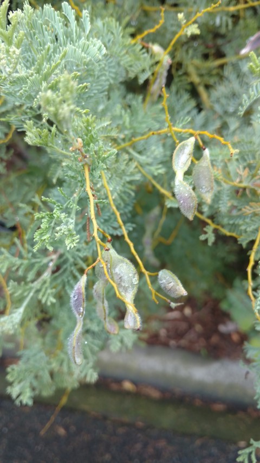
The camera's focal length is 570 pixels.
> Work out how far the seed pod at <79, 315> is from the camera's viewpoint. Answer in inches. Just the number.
13.2
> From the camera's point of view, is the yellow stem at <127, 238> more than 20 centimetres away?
Yes
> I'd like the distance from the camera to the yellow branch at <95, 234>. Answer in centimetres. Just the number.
32.6
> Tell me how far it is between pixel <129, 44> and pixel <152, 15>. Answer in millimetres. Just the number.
97
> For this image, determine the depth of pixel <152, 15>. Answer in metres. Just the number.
0.526
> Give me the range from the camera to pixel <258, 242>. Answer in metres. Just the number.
0.406
